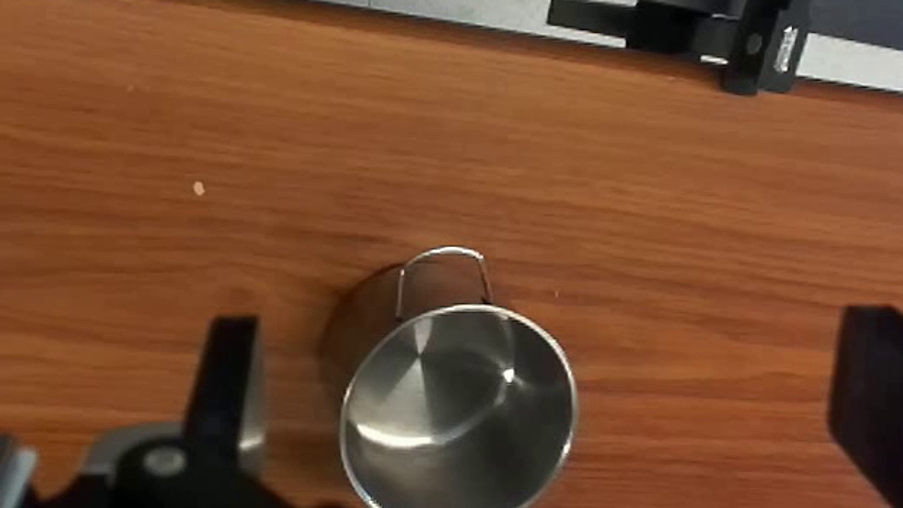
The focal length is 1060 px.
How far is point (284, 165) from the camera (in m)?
0.44
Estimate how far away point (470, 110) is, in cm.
45.1
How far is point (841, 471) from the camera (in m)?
0.55
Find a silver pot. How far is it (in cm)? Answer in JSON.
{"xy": [456, 422], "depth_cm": 48.5}
